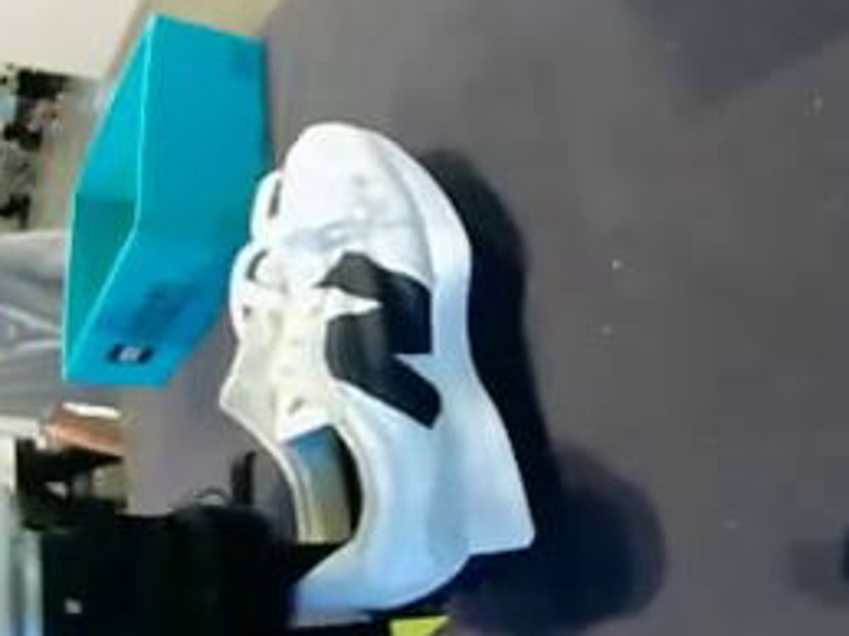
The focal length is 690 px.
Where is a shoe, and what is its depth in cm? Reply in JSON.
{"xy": [349, 290], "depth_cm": 33.9}
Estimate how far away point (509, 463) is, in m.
0.346
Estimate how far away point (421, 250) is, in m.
0.355
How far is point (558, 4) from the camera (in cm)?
36.5
